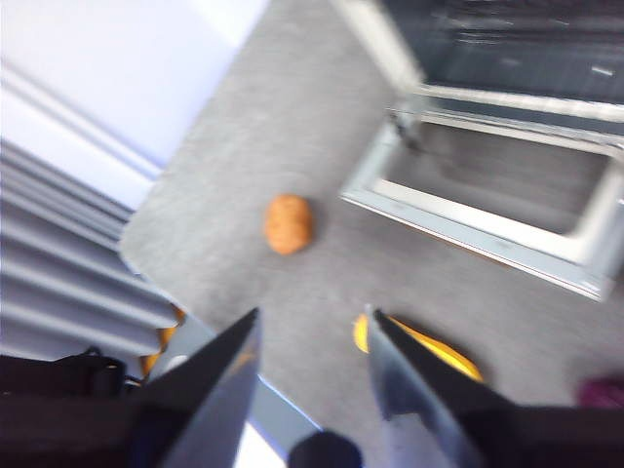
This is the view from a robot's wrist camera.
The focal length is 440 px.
(1) Give the along-axis distance from the fingertip plane to the potato near [289, 223].
(A) 0.725 metres
(B) 0.240 metres
(C) 0.138 metres
(D) 0.417 metres
Solution: D
(2) Where does the potato near [289, 223] sit laterally compared with the fingertips?
(A) 0.039 metres to the right
(B) 0.039 metres to the left
Solution: B
